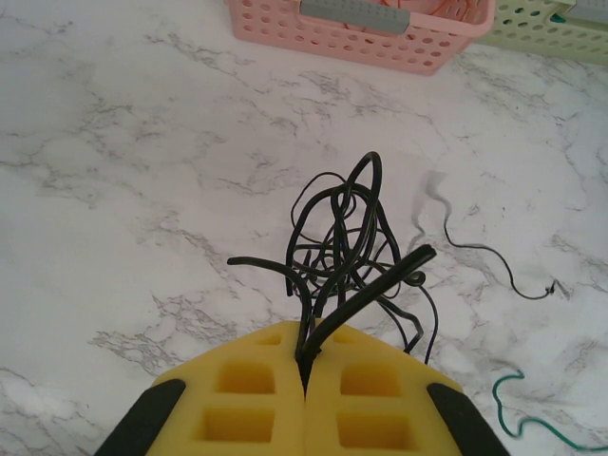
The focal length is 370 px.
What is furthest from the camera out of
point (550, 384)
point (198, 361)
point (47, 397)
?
point (550, 384)

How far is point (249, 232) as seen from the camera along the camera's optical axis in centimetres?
31.2

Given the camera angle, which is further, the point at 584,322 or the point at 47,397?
the point at 584,322

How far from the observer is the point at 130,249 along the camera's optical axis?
0.30 metres

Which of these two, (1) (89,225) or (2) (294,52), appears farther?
(2) (294,52)

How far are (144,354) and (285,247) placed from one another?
0.14m

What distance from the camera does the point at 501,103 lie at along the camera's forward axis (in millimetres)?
361

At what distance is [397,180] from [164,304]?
22.6cm

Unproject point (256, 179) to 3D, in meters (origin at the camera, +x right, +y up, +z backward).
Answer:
(-0.039, 0.041, -0.320)

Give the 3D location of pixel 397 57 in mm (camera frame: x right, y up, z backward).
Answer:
(85, 151, -327)

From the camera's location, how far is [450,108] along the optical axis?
35.3cm

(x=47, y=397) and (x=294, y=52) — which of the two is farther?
(x=294, y=52)

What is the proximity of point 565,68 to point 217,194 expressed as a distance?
0.37 meters

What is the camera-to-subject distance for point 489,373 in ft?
1.05

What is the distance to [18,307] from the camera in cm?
28.2

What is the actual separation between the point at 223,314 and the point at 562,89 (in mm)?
397

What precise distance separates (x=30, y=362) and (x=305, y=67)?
0.33 meters

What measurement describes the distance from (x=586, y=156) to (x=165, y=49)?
0.41 meters

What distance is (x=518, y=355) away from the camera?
324 mm

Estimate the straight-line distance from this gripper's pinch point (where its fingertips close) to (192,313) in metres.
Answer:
0.22

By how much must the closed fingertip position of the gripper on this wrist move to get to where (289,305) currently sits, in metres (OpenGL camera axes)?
(-0.012, -0.035, -0.212)

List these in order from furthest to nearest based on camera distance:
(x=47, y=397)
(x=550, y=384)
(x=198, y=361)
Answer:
(x=550, y=384) → (x=47, y=397) → (x=198, y=361)

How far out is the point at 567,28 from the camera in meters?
0.33

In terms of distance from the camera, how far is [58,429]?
272 mm

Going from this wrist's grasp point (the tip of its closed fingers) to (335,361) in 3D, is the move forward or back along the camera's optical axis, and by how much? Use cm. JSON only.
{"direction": "back", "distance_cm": 2.4}

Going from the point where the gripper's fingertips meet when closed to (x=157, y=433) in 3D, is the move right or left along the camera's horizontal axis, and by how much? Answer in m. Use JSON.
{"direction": "left", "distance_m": 0.022}

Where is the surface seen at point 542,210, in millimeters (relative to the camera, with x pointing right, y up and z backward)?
(229, 16, -349)
